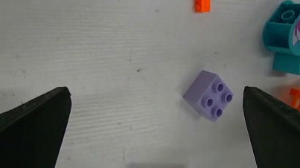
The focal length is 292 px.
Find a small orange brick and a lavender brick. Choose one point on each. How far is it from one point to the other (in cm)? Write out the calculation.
Small orange brick: pixel (202, 1), depth ≈ 24.2 cm
Lavender brick: pixel (208, 95), depth ≈ 24.7 cm
Gap in the image plane ≈ 7.9 cm
Depth gap = 24.7 - 24.2 = 0.5 cm
Total distance = sqrt(gap in the image plane^2 + depth gap^2) = sqrt(7.9^2 + 0.5^2) = 7.9 cm
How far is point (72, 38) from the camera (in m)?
0.20
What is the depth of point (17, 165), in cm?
9.9
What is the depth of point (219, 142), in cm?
29.4
